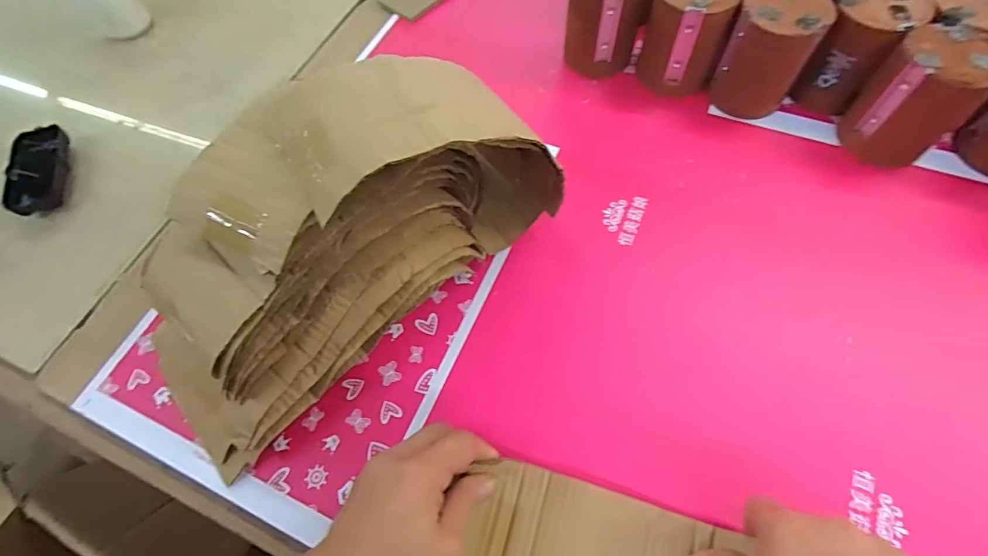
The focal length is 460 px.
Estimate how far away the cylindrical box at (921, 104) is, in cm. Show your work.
Opposite edges: (976, 35), (866, 164)
Real size ≈ 15.9 cm
Size in the image = sqrt((976 - 866)^2 + (164 - 35)^2) = 170 px
Distance = focal length * real size / size in the image = 460 * 15.9 / 170 = 43.0 cm
